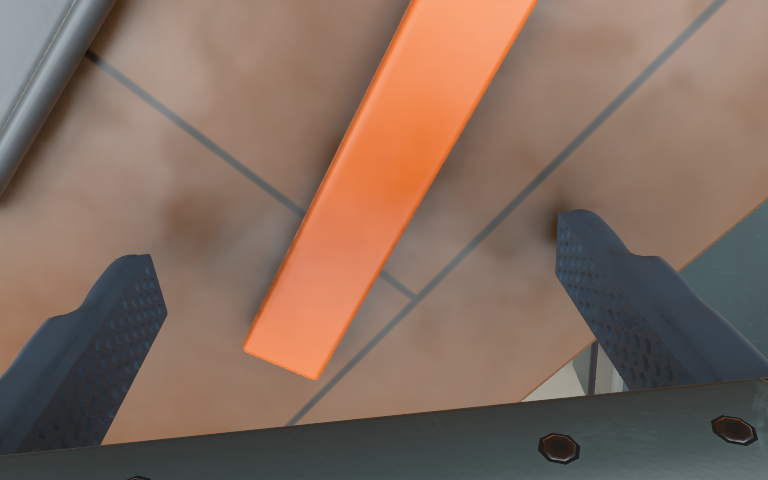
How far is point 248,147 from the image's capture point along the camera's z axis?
0.164 metres

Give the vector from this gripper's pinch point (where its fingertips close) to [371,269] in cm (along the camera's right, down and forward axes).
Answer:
(0.4, 0.2, 0.2)

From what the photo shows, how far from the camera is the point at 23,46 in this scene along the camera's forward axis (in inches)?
5.87

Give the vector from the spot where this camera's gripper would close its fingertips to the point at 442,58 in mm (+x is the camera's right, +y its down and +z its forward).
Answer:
(21, -50, -23)

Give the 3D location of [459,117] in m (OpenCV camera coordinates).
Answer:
(0.019, -0.031, 0.146)

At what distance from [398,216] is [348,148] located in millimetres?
23

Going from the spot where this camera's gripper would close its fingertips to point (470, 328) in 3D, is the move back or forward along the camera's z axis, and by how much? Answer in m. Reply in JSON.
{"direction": "forward", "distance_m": 0.025}

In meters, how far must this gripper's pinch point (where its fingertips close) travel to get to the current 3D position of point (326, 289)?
0.013

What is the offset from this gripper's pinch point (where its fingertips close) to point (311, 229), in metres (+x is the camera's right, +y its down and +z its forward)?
(-0.013, -0.010, -0.003)

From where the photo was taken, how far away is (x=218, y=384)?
200 millimetres

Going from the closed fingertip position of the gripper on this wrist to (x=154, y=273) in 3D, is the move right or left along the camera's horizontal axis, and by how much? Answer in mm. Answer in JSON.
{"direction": "left", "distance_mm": 56}

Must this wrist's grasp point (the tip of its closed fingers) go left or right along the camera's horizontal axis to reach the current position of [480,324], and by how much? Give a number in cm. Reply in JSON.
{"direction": "right", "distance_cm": 3.8}

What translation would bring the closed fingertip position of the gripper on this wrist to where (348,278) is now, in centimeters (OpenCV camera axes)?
(-0.3, 0.4, 0.3)

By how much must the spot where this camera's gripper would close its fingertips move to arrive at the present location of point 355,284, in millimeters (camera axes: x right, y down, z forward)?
(-1, 6, 4)

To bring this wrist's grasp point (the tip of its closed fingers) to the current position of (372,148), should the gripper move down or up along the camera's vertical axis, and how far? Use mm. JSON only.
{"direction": "up", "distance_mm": 30}

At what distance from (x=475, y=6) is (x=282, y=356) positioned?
4.43 inches

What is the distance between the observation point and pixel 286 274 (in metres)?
0.167

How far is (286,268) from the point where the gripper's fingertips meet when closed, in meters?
0.021

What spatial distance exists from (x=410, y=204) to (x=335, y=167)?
0.022 metres

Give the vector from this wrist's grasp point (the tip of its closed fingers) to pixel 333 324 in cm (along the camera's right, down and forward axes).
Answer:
(-0.8, 1.8, 1.0)
